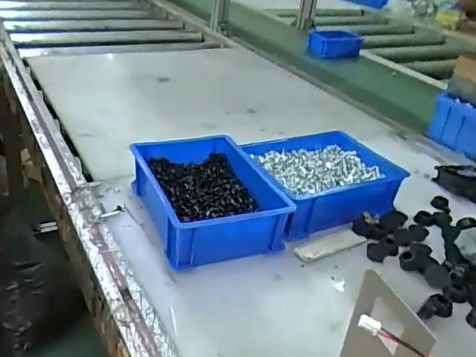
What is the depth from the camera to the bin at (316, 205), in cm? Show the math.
Edges: (241, 146), (408, 175)
True size across the line of sight ≈ 23.5 cm
Size in the image = √((408 - 241)² + (175 - 146)²) = 169 px
Focal length ≈ 480 px
Distance = focal length × true size / size in the image = 480 × 23.5 / 169 = 66.7 cm
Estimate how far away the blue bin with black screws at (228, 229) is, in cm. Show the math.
Edges: (143, 203), (295, 204)
True size across the line of sight ≈ 19.2 cm
Size in the image = √((295 - 143)² + (204 - 203)²) = 152 px
Distance = focal length × true size / size in the image = 480 × 19.2 / 152 = 60.6 cm
